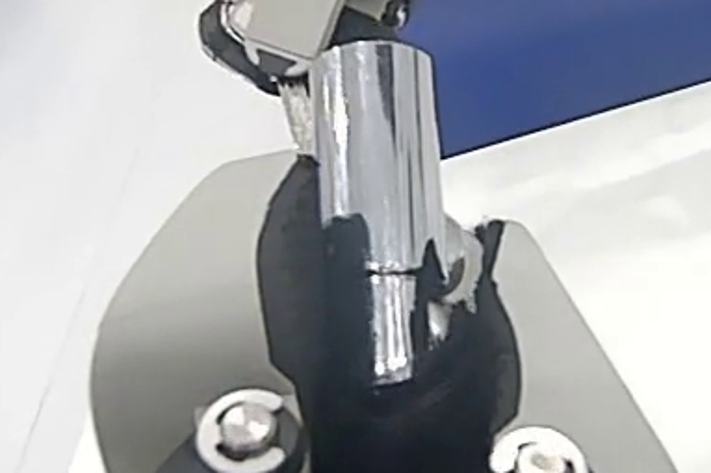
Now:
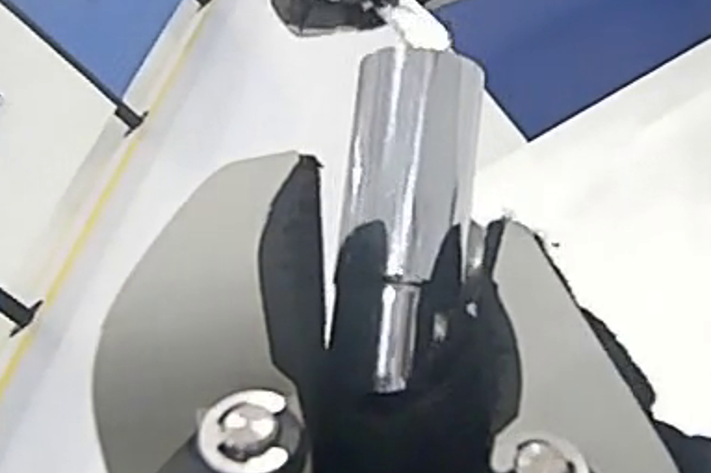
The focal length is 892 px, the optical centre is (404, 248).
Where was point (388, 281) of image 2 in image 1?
moved
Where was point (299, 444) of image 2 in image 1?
on the gripper
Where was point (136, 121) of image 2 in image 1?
out of view
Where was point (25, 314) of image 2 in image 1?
out of view
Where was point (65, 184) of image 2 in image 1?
out of view
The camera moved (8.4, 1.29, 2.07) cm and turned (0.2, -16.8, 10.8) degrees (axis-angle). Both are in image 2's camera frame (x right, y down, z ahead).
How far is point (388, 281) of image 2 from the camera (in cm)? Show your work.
Same point in image 1: it moved, so can't triangulate
Depth: about 11.8 cm
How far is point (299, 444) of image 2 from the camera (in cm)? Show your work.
Same point in image 1: it moves with the camera, so can't triangulate
Depth: about 8.7 cm
